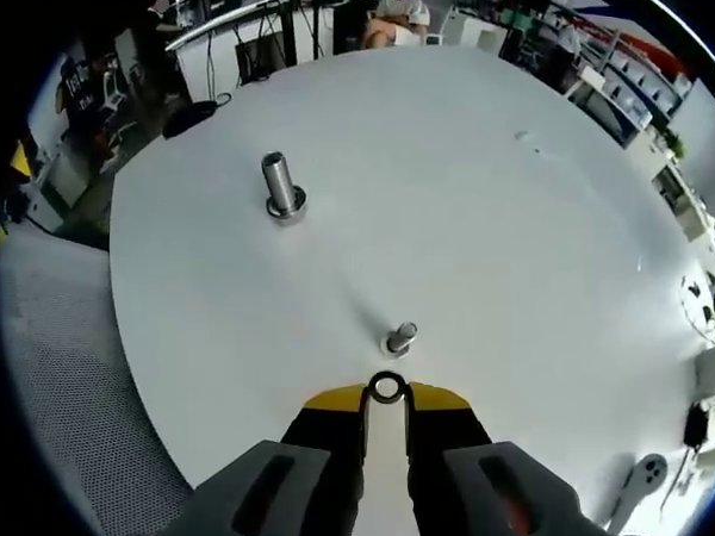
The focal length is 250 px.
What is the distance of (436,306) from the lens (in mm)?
181

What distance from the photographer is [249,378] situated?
157 millimetres

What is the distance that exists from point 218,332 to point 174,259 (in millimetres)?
95

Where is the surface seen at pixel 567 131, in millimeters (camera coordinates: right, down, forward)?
(448, -306, 343)

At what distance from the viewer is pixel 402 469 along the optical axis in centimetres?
13.0

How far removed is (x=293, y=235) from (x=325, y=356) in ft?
0.337

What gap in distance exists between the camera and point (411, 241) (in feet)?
0.674

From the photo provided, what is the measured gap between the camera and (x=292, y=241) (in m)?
0.205

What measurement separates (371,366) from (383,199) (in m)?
0.144

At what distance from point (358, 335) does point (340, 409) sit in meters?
0.098

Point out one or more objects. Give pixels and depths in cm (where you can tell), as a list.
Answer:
- thin threaded stud (399, 340)
- thicker bolt (279, 186): 17.5 cm
- small steel washer (386, 387)

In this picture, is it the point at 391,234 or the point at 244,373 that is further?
the point at 391,234

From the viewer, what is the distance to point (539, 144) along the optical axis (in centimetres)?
29.3

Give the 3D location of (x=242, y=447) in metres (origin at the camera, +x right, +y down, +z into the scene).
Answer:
(-0.086, 0.127, 0.134)

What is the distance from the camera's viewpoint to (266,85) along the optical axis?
0.351m

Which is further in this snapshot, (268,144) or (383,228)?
(268,144)

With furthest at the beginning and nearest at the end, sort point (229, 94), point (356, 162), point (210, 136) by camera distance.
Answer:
point (229, 94), point (210, 136), point (356, 162)

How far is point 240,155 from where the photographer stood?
25.7cm
